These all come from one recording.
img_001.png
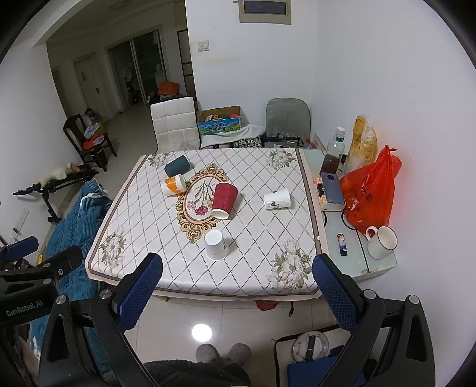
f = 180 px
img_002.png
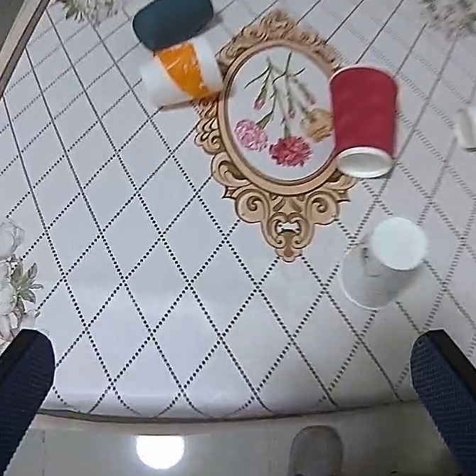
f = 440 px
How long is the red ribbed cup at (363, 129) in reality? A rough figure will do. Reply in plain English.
End to end, the red ribbed cup at (363, 129) spans about 13cm.
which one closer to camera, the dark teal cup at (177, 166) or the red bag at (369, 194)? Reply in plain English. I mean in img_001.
The dark teal cup at (177, 166) and the red bag at (369, 194) differ in depth, and the closer of them is the red bag.
